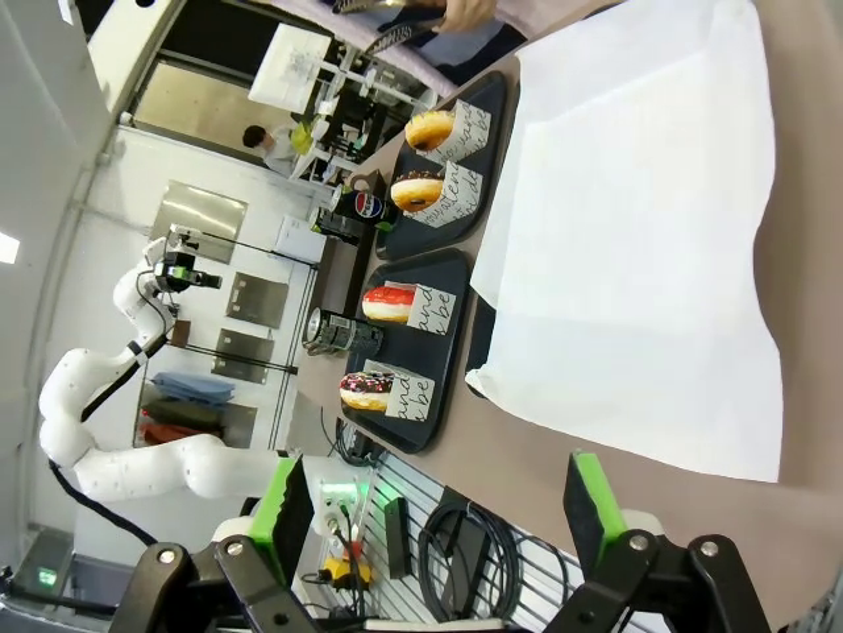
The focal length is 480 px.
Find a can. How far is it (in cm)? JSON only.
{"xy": [329, 332], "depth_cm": 69.5}
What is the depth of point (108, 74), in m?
2.984
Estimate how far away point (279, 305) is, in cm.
399.8
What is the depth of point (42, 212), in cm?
272.1
